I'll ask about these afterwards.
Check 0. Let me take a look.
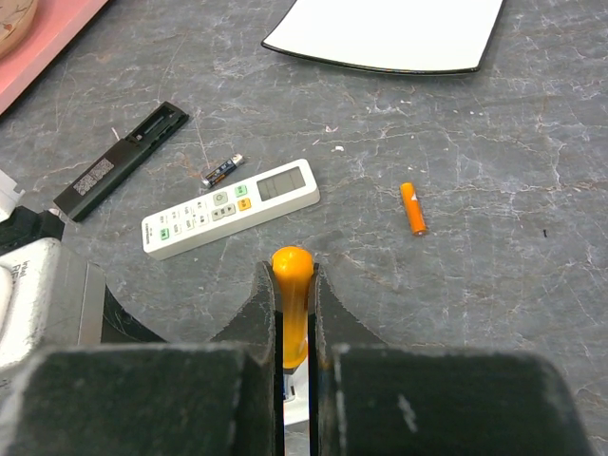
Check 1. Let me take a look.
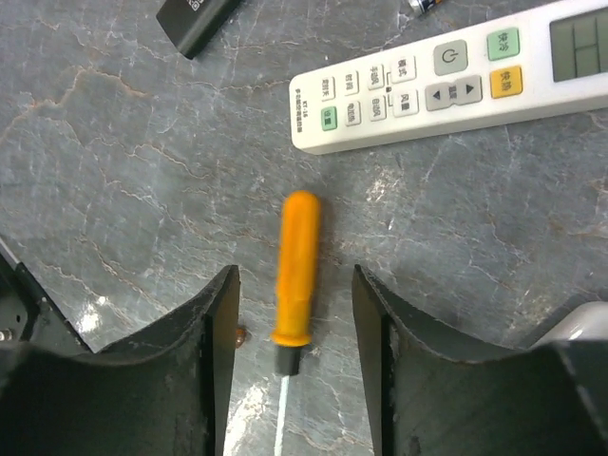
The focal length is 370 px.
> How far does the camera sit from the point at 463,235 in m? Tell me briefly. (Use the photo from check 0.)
Around 0.269m.
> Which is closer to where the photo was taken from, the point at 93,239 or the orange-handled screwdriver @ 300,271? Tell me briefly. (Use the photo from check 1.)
The orange-handled screwdriver @ 300,271, by the look of it.
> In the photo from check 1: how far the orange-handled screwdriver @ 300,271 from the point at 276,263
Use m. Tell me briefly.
The distance is about 0.028m.
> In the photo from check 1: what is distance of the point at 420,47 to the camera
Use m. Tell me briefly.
About 0.145m.
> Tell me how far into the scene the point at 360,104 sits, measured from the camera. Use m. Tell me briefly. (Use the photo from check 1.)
That's 0.157m.
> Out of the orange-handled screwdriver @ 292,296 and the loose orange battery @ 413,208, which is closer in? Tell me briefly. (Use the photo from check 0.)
That would be the orange-handled screwdriver.
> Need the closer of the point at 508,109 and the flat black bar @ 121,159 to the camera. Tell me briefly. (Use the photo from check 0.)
The point at 508,109, by the look of it.
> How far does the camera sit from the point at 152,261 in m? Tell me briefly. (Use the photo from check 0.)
0.313m or so.
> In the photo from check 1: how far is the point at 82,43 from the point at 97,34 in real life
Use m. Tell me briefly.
roughly 0.017m
